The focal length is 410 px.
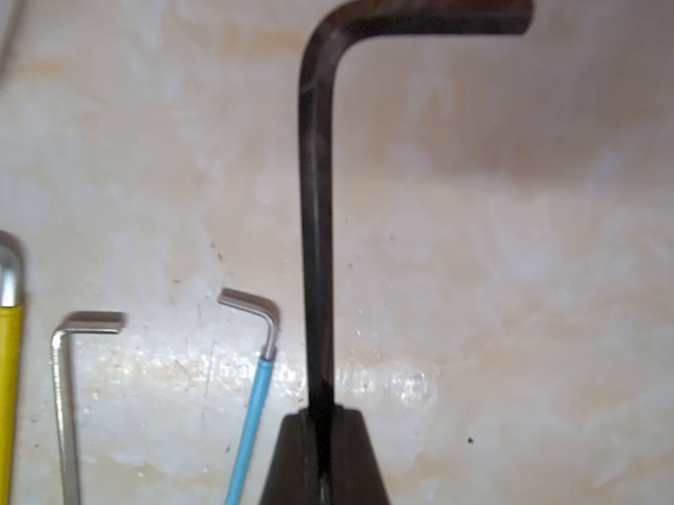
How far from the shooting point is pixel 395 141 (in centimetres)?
17.2

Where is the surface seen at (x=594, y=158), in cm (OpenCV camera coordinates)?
(10.7, -3.7, 17.5)

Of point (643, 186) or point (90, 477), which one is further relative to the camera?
point (90, 477)

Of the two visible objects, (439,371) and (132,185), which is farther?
(439,371)

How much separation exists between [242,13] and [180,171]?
66mm

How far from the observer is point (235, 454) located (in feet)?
0.674

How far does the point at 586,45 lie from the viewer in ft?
0.543

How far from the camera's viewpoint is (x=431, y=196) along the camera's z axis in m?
0.177

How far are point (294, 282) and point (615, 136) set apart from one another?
146 mm

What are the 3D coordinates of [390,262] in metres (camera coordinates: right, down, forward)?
(0.023, 0.003, 0.184)

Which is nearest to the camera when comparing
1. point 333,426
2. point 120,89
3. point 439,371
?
point 333,426

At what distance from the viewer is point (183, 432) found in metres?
0.202

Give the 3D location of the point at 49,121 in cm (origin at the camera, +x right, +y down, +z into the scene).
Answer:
(-12.4, -5.3, 16.7)

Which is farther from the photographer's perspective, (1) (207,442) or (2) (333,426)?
(1) (207,442)

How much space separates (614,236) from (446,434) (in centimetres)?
11.0

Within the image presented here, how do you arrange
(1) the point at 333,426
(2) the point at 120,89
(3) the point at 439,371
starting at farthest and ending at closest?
(3) the point at 439,371 > (2) the point at 120,89 > (1) the point at 333,426

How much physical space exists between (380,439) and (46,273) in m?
0.170

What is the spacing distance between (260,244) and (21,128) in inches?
4.48

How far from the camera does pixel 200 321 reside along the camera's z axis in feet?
0.620

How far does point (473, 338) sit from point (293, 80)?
131 millimetres

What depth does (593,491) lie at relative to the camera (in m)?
0.212

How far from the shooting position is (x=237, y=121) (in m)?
0.169

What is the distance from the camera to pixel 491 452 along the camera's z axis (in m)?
0.206
